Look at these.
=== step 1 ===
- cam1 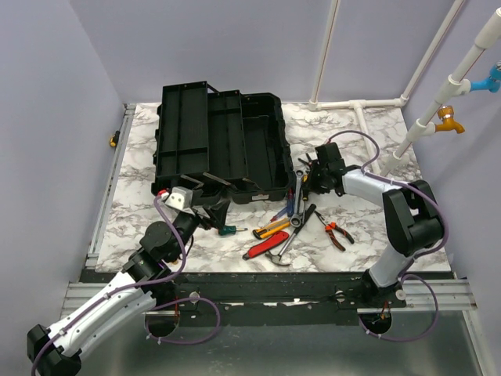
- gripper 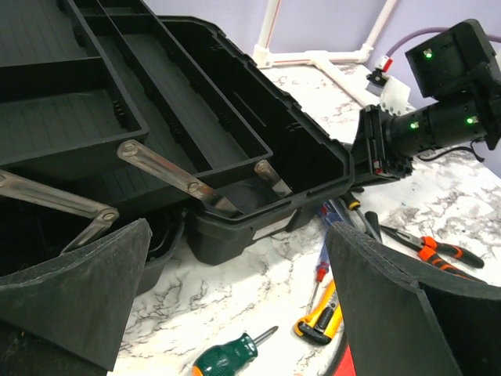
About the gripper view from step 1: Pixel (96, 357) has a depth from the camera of ten centimetres.
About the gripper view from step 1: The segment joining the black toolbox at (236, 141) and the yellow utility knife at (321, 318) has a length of twenty-one centimetres.
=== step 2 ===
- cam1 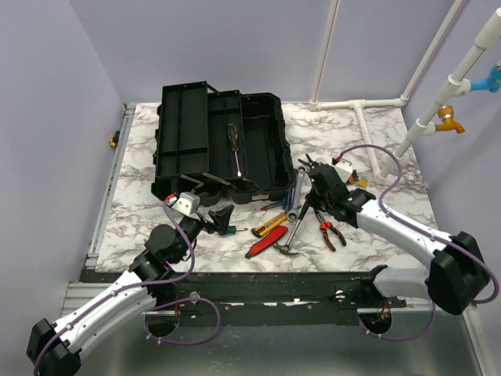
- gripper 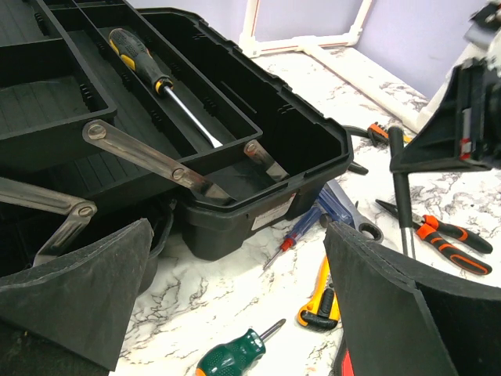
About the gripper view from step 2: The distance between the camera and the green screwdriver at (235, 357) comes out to twenty-five centimetres.
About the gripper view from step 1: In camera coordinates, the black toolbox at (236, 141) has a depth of thirty-one centimetres.
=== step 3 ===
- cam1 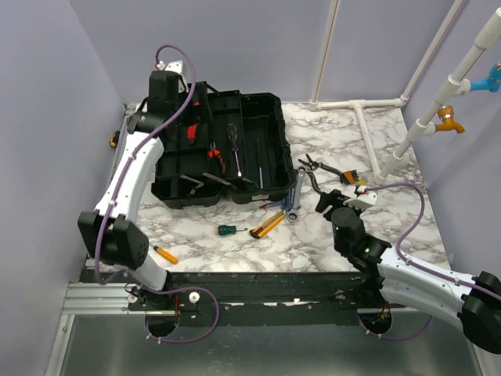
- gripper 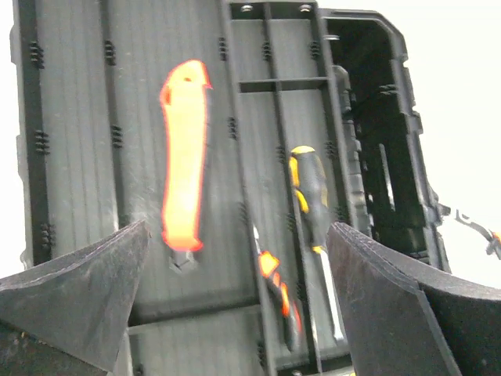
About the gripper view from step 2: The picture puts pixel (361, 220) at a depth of thirty-eight centimetres.
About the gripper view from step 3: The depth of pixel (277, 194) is thirty-one centimetres.
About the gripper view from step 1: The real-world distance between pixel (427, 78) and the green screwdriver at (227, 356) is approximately thirty-five centimetres.
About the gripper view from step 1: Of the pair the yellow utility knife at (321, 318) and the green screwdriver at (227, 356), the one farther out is the yellow utility knife.
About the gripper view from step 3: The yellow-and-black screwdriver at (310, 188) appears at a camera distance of twenty-nine centimetres.
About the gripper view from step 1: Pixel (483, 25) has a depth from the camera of sixty-five centimetres.
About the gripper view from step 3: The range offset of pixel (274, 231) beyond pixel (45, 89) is seven centimetres.
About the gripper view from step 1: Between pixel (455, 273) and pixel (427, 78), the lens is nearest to pixel (427, 78).
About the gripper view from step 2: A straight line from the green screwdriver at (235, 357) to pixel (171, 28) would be fifty-two centimetres long.
